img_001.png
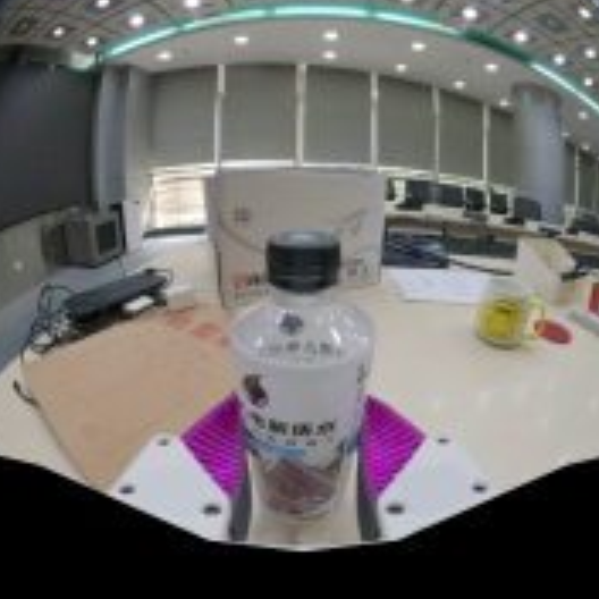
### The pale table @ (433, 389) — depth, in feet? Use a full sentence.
Seen from the camera, the pale table @ (433, 389) lies at a depth of 1.0 ft.

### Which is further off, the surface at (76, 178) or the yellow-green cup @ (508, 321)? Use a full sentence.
Between the surface at (76, 178) and the yellow-green cup @ (508, 321), the object deeper in the scene is the surface at (76, 178).

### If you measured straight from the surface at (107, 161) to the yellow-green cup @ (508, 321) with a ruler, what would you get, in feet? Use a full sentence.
The direct distance between the surface at (107, 161) and the yellow-green cup @ (508, 321) works out to 15.7 ft.

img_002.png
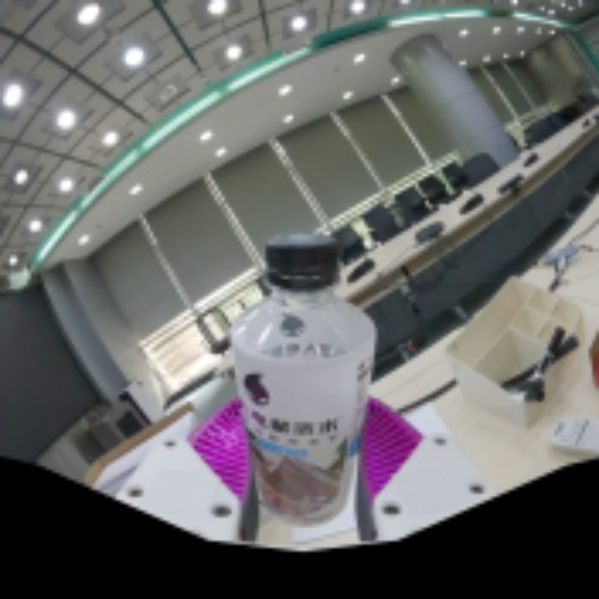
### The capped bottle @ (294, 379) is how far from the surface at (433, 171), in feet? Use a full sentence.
As the crow flies, the surface at (433, 171) to the capped bottle @ (294, 379) is 21.0 ft.

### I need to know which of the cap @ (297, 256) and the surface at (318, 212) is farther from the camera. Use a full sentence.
In terms of distance to the camera, between the cap @ (297, 256) and the surface at (318, 212) the larger belongs to the surface at (318, 212).

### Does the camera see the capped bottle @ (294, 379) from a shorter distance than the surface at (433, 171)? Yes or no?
yes

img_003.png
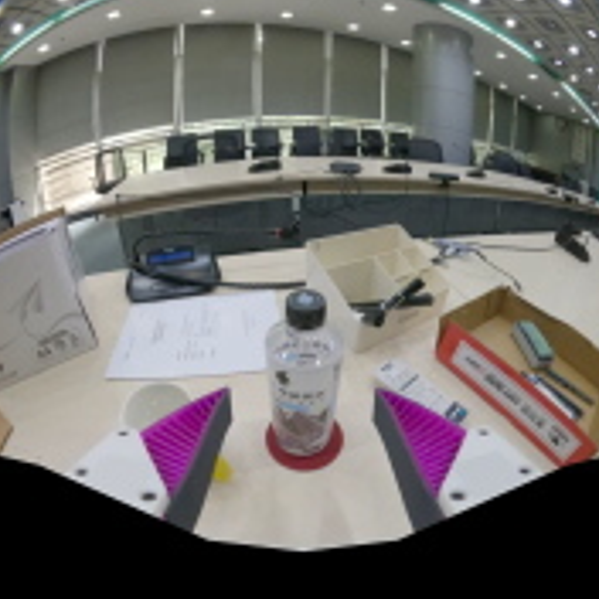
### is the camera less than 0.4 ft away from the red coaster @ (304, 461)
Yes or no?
no

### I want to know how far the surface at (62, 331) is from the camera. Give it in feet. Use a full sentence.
The distance from the camera to the surface at (62, 331) comes out to 1.2 ft.

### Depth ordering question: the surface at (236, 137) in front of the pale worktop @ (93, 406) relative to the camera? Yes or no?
no

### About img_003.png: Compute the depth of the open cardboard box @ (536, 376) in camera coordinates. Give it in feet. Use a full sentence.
The camera sees the open cardboard box @ (536, 376) at a depth of 1.2 ft.

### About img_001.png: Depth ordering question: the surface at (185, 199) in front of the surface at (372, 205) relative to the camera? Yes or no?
no

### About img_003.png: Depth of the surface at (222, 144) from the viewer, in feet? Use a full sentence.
From where the picture was taken, the surface at (222, 144) is about 12.3 ft away.

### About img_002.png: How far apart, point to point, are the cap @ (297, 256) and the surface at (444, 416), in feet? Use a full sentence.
In the real scene, the cap @ (297, 256) and the surface at (444, 416) are separated by 1.6 ft, point to point.

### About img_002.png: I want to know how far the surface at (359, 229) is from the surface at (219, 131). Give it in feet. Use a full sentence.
The actual distance between the surface at (359, 229) and the surface at (219, 131) is close to 9.6 ft.

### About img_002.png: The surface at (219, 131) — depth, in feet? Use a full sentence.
The distance from the camera to the surface at (219, 131) is 11.3 ft.

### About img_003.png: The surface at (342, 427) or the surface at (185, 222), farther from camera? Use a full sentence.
Between the surface at (185, 222) and the surface at (342, 427), the one that lies farther from the camera is the surface at (185, 222).

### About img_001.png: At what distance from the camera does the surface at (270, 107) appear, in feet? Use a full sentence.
The distance from the camera to the surface at (270, 107) is 14.2 ft.

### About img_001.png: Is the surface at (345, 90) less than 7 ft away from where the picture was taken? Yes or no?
no

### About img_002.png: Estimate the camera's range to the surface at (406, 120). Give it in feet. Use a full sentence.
The z-distance from the camera to the surface at (406, 120) is 16.7 ft.

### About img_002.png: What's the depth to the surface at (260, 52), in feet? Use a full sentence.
The distance from the camera to the surface at (260, 52) is 7.3 ft.

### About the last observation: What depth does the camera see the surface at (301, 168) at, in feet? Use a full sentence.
Measured from the camera, the surface at (301, 168) is 6.1 ft away.

